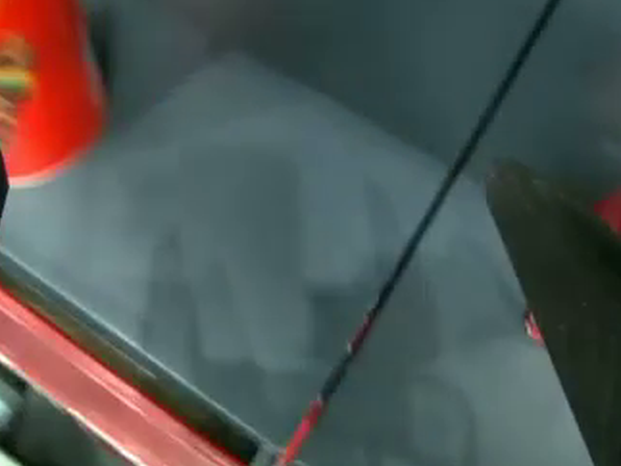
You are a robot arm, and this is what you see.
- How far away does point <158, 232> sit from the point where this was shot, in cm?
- 22.8 cm.
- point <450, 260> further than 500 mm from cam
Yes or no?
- no
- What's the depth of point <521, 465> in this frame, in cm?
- The camera is 21.9 cm from point <521, 465>.
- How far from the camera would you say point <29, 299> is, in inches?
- About 8.5 in.
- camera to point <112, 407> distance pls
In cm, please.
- I'd estimate 22.0 cm.
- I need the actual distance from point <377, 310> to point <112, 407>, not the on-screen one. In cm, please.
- They're about 9.9 cm apart.
